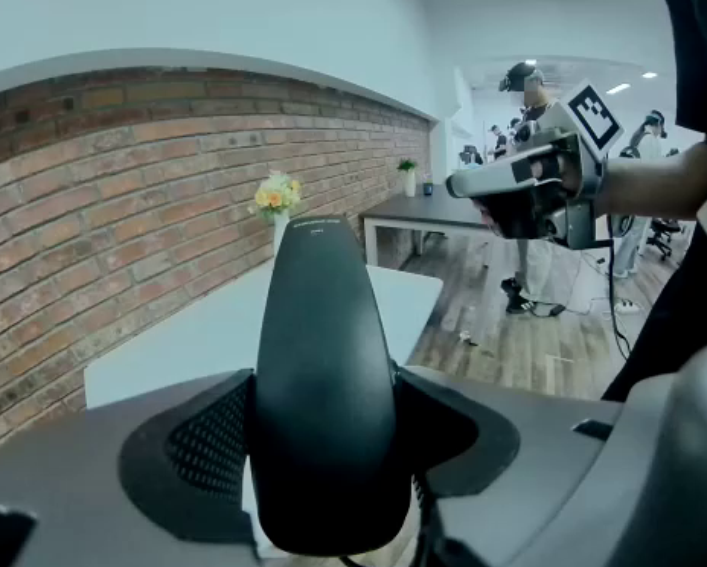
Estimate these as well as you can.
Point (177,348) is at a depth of 0.449 m.
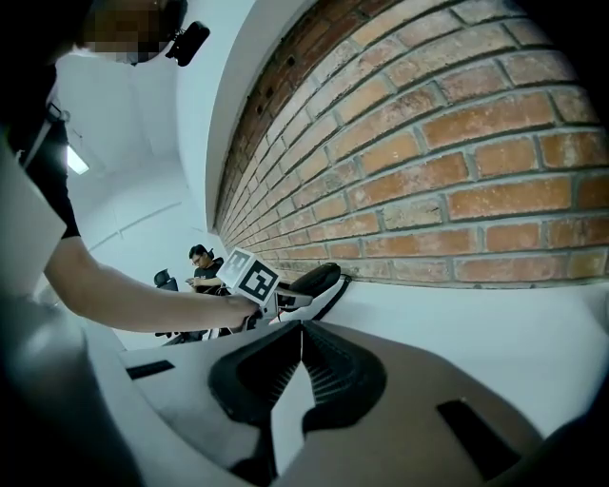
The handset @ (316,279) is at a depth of 0.347 m.
